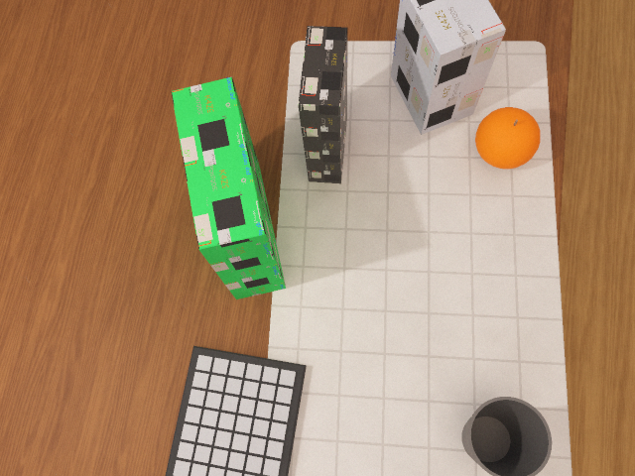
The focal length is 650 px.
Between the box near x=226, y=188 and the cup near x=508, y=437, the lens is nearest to the box.
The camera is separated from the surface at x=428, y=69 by 0.694m.
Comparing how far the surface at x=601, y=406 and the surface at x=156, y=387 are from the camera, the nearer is the surface at x=156, y=387.
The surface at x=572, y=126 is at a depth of 1.529m.
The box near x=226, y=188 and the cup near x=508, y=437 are 0.399m apart.
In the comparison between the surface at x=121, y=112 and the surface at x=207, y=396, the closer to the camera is the surface at x=207, y=396.
